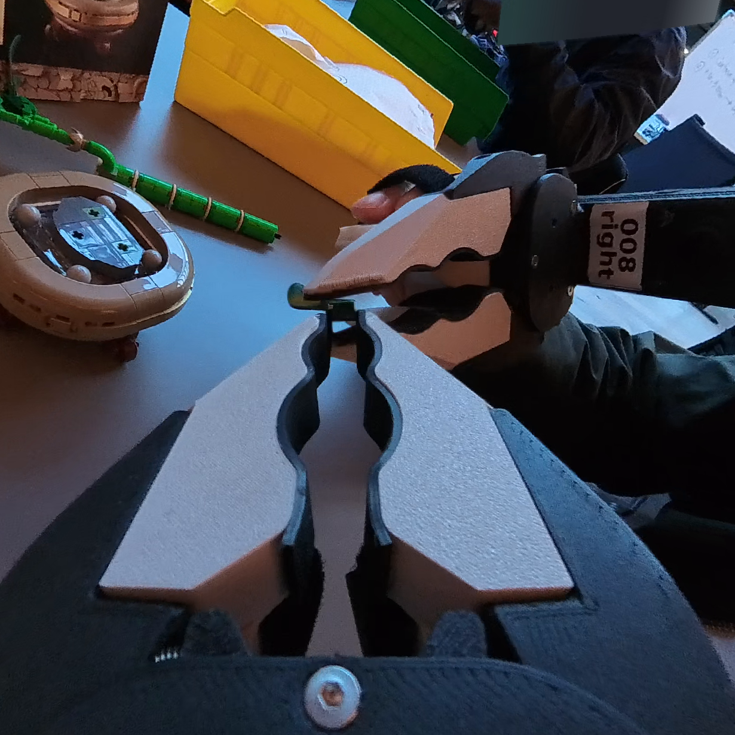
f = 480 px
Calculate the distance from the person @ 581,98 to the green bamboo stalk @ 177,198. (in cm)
84 centimetres.
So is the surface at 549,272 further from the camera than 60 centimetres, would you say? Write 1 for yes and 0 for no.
0
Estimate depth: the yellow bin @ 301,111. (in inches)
17 inches.
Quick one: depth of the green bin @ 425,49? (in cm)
74 centimetres.
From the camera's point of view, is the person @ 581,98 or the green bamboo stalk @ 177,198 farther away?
The person.
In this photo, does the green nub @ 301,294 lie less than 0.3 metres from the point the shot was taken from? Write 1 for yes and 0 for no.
1
